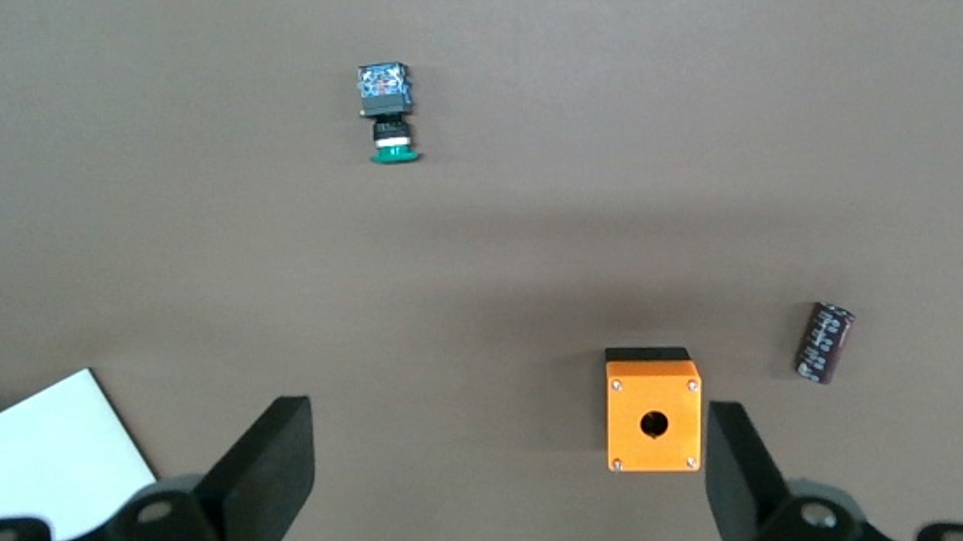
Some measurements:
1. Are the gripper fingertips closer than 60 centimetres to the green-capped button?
yes
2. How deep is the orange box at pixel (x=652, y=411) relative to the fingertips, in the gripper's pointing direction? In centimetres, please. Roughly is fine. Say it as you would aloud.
thirty-five centimetres
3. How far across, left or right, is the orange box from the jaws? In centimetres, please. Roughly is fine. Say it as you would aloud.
right by nine centimetres
